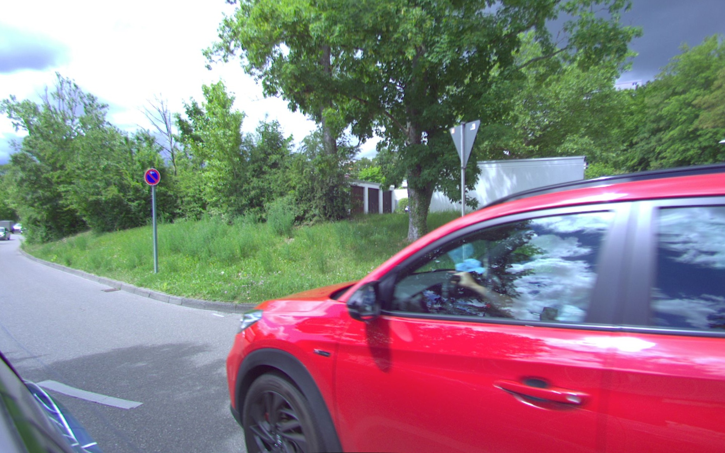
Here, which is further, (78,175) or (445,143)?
(78,175)

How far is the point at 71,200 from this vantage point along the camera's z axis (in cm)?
2307

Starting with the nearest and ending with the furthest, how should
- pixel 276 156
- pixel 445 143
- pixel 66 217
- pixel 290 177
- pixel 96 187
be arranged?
pixel 445 143, pixel 290 177, pixel 276 156, pixel 96 187, pixel 66 217

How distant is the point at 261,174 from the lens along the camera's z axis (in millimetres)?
16823

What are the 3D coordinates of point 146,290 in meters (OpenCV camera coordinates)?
(-4.97, 1.50, 8.89)

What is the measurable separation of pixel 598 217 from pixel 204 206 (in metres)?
23.2

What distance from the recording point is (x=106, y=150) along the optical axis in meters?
22.8

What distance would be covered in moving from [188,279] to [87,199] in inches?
674

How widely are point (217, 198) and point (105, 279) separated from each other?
7.63 meters

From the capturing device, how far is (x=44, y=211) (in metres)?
25.9

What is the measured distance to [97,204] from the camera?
73.8 ft

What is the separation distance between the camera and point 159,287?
8.61 m

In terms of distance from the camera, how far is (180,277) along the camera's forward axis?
9355 mm

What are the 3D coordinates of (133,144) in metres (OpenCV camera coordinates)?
(-13.16, -4.63, 22.22)

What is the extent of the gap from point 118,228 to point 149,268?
47.0 ft

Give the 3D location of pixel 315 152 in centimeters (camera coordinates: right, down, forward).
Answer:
(-153, -262, 1392)

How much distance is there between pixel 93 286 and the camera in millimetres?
10620

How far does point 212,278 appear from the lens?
8.79 m

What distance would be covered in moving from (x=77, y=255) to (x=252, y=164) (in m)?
8.97

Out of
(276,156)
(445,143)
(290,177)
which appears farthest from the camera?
(276,156)

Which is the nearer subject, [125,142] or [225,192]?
[225,192]

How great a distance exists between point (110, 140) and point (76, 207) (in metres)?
4.57

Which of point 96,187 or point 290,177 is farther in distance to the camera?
point 96,187
